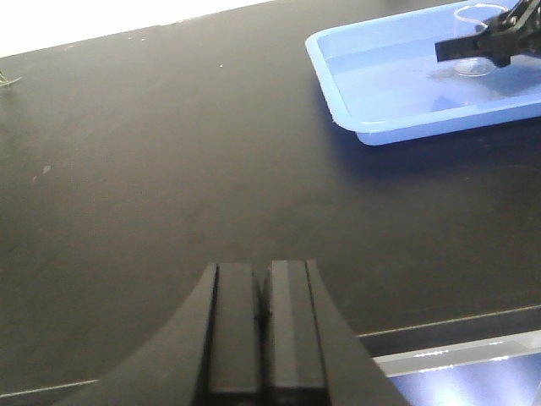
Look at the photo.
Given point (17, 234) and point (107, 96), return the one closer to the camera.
point (17, 234)
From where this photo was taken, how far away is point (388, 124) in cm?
about 34.0 cm
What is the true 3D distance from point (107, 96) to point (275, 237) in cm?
about 38.9 cm
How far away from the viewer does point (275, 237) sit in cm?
about 30.7 cm
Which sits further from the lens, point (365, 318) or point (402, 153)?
point (402, 153)
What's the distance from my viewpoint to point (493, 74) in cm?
about 42.7 cm
